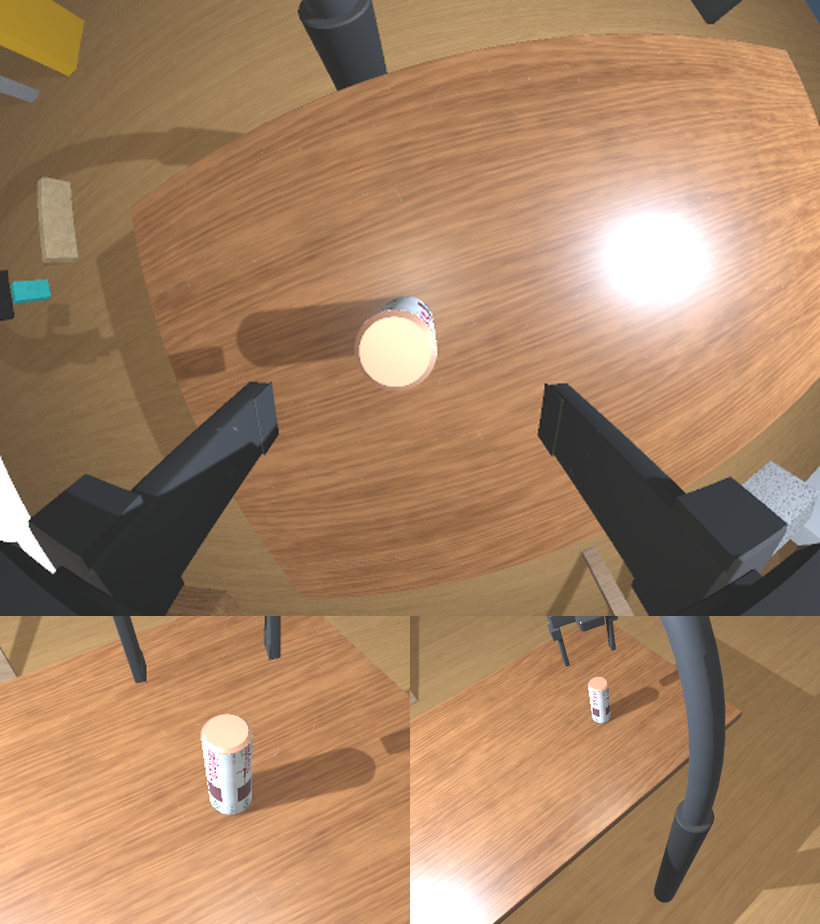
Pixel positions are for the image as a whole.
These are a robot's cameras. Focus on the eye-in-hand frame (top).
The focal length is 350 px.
- What's the range from the camera to the surface at (x=427, y=421)? Report lengths in cm. Roughly is fine. Tell me briefly.
- Around 36cm.
- I'd like the distance from the camera to the can near (x=397, y=345). Report lengths in cm. Roughly is fine. Tell me briefly.
- The camera is 22cm from the can near (x=397, y=345).
- How far is the surface at (x=186, y=261) from where the picture was taken? Report lengths in cm. Roughly is fine. Tell me briefly.
- Looks like 35cm.
- How far away from the viewer does the surface at (x=396, y=448) sit? Report lengths in cm. Roughly is fine. Tell me briefly.
- That's 37cm.
- Depth reading at the surface at (x=597, y=333)? Report lengths in cm. Roughly is fine. Tell me briefly.
- 34cm, roughly.
- How far off is the surface at (x=439, y=336) from whoever took this picture? Report lengths in cm. Roughly is fine. Tell me briefly.
- Around 35cm.
